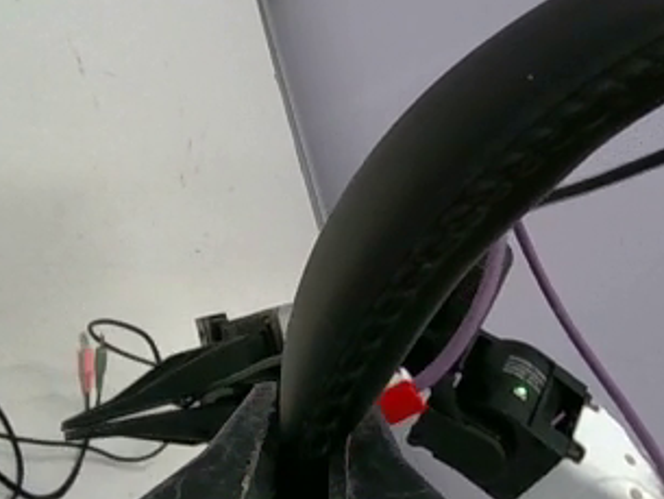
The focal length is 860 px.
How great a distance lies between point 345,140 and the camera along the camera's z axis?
100.7 cm

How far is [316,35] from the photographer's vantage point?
1.031 meters

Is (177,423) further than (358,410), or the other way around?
(177,423)

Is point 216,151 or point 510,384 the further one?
point 216,151

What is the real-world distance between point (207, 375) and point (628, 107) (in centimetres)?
35.5

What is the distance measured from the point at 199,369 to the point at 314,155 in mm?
631

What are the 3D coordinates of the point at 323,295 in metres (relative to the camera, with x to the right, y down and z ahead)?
(-0.001, 0.006, 0.108)

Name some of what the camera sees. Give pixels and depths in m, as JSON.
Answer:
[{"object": "headband", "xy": [473, 171], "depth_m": 0.095}]

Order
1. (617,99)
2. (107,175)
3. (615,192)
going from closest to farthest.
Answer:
(617,99) < (107,175) < (615,192)

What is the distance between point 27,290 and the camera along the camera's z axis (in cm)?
63.4

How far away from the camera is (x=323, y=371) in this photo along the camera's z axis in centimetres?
10.5

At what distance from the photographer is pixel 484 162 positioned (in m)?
0.094

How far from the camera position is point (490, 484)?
1.549 feet

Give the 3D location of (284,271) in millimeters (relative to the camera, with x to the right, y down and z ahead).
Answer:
(-49, 23, 879)

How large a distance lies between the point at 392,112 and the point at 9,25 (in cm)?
42.8

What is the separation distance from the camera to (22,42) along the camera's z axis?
2.316 ft

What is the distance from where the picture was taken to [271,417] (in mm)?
122

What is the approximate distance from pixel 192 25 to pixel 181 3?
0.024m
